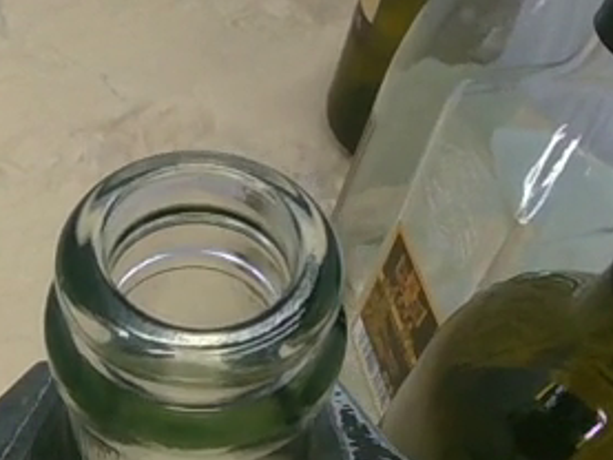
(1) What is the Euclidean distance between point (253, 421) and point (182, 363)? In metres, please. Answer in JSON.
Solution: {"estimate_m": 0.010}
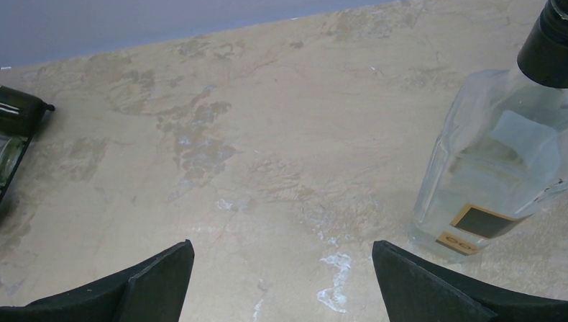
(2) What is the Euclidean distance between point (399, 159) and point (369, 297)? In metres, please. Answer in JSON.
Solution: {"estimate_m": 0.163}
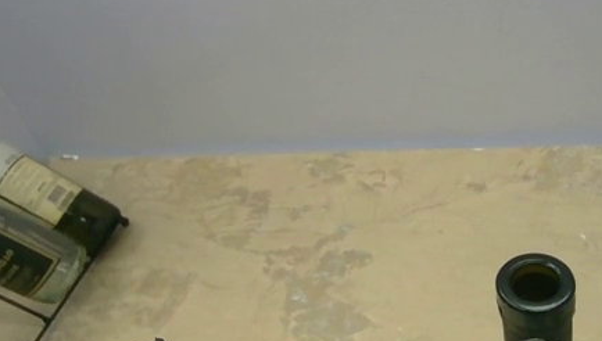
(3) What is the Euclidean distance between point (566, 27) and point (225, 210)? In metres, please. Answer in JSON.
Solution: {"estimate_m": 0.459}
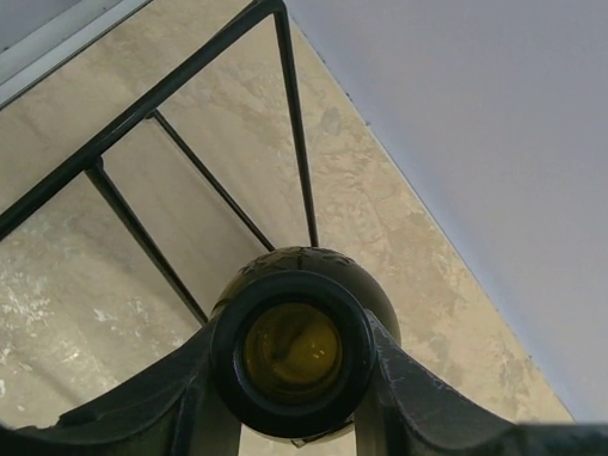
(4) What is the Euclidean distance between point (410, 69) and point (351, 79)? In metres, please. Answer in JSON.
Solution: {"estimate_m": 0.063}
